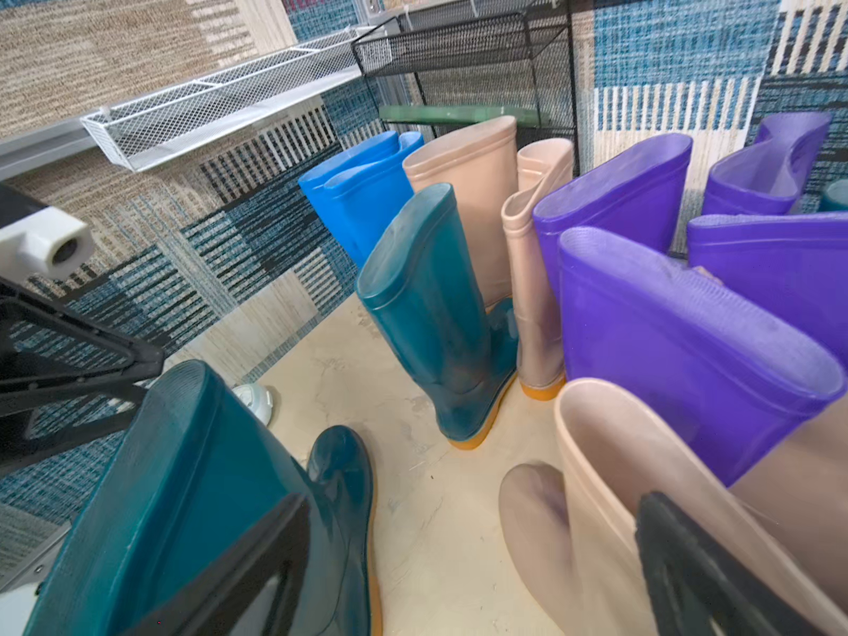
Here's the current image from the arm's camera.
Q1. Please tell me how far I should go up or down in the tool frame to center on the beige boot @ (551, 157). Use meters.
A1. 0.058m up

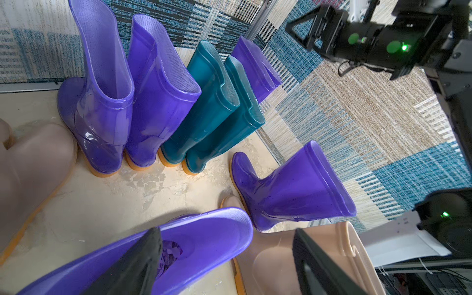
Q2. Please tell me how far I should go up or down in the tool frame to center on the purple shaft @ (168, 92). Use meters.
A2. 0.045m up

